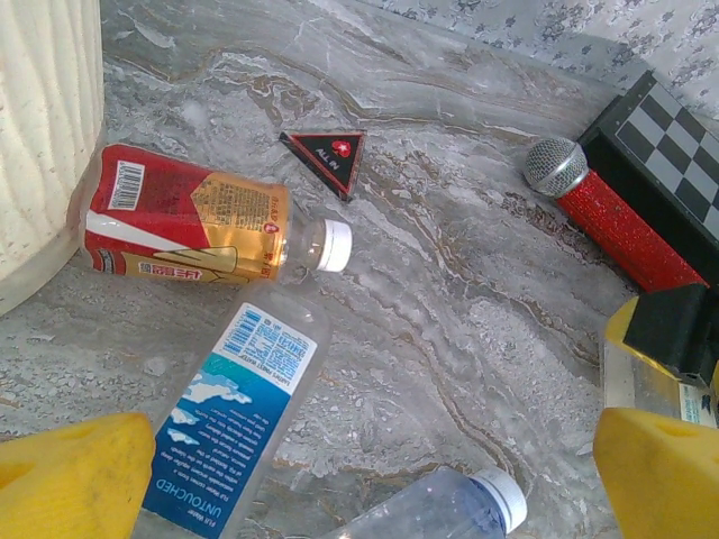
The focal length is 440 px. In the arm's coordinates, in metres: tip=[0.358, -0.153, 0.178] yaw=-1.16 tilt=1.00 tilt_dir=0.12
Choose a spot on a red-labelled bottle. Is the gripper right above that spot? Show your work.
Red-labelled bottle: at (185, 230)
Spot straight below the gripper: (266, 468)
Gap right in the picture ≈ -0.050 m
Gap up in the picture ≈ 0.100 m
Picture right, in the arm's axes = (cos(yaw), sin(yaw)) = (cos(-1.16), sin(-1.16)) = (0.399, -0.917)
Picture up, in the arm's axes = (-sin(yaw), cos(yaw)) = (0.917, 0.399)
Move = gap right * picture right + gap up * picture up = -0.050 * (0.399, -0.917) + 0.100 * (0.917, 0.399) = (0.072, 0.086) m
New position = tip + move = (0.358, -0.153) + (0.072, 0.086) = (0.430, -0.067) m
Length of the move = sqrt(0.072^2 + 0.086^2) = 0.112 m
Lined up (within 0.02 m)? 0.112 >= 0.02, so no
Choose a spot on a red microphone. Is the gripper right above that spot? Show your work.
Red microphone: at (607, 220)
Spot straight below the gripper: (266, 468)
Gap right in the picture ≈ 0.272 m
Gap up in the picture ≈ 0.202 m
Picture right, in the arm's axes = (cos(yaw), sin(yaw)) = (cos(-1.16), sin(-1.16)) = (0.399, -0.917)
Picture up, in the arm's axes = (-sin(yaw), cos(yaw)) = (0.917, 0.399)
Move = gap right * picture right + gap up * picture up = 0.272 * (0.399, -0.917) + 0.202 * (0.917, 0.399) = (0.294, -0.169) m
New position = tip + move = (0.358, -0.153) + (0.294, -0.169) = (0.652, -0.322) m
Length of the move = sqrt(0.294^2 + (-0.169)^2) = 0.339 m
Lined up (within 0.02 m)? 0.339 >= 0.02, so no
